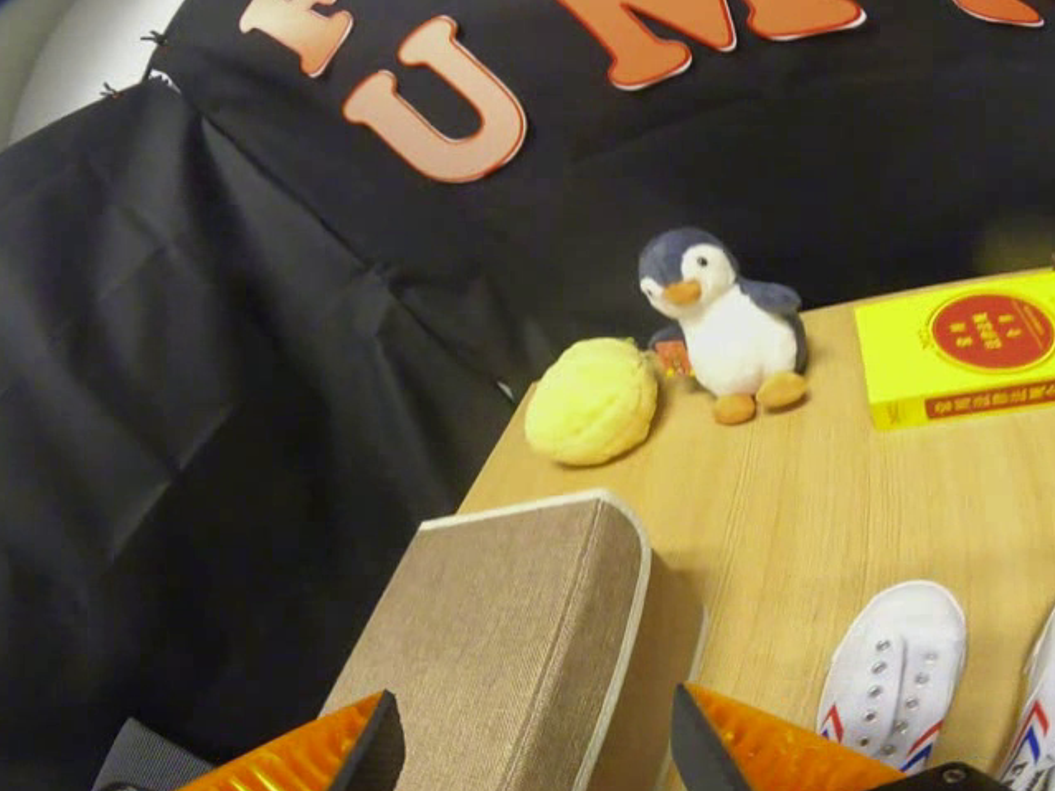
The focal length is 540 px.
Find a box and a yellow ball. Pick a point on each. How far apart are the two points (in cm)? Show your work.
Box: at (510, 671), depth: about 27.5 cm
Yellow ball: at (591, 400), depth: about 60.8 cm
Offset across the image: about 23.6 cm
Depth offset = 60.8 - 27.5 = 33.3 cm
Total distance = sqrt(offset across the image^2 + depth offset^2) = sqrt(23.6^2 + 33.3^2) = 40.8 cm
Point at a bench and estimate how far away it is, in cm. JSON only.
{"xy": [940, 522], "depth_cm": 32.7}
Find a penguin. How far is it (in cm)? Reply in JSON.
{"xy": [725, 324], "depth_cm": 51.6}
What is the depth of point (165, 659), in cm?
82.6
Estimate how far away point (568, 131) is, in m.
0.660
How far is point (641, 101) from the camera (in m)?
0.565
